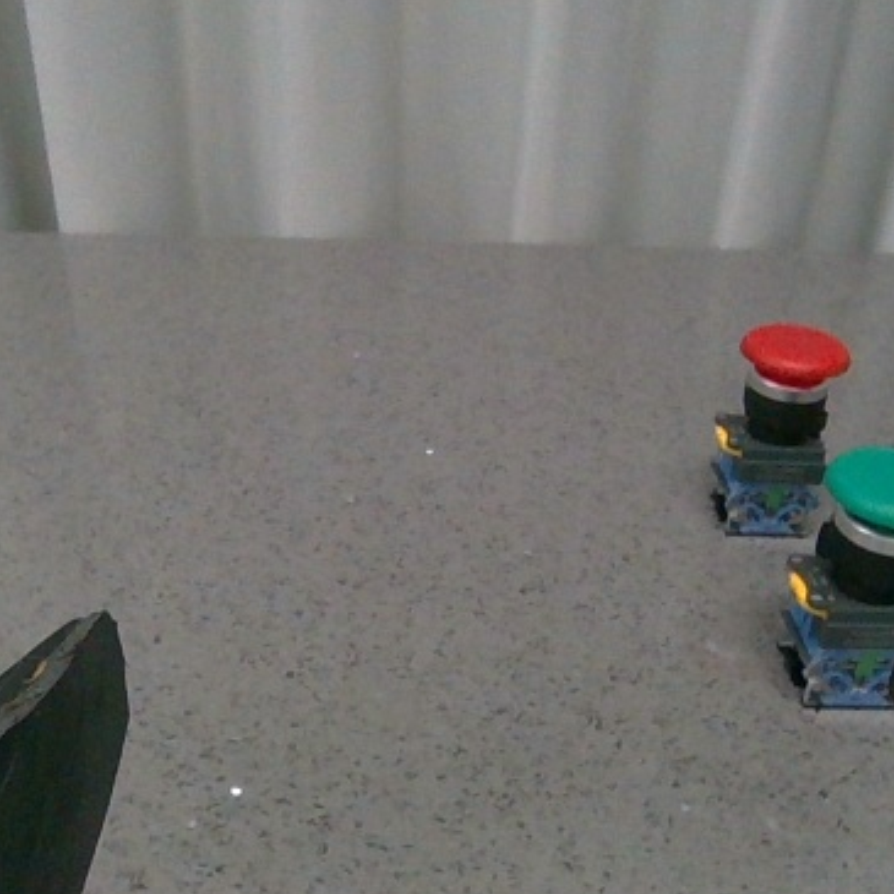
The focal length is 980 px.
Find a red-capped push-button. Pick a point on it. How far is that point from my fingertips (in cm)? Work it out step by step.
Where the fingertips would meet: at (505, 608), depth ≈ 10.2 cm
Red-capped push-button: at (794, 356), depth ≈ 34.5 cm
Forward = object depth − fingertip depth = 34.5 − 10.2 = 24.3 cm
Right of the fingertips ≈ 12.7 cm
Down from the fingertips ≈ -4.5 cm
Straight-line distance = √(forward² + right² + down²) = √(24.3² + 12.7² + (-4.5)²) = 27.8 cm
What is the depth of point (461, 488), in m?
0.41
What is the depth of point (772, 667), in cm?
31.5
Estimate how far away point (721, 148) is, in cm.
65.2
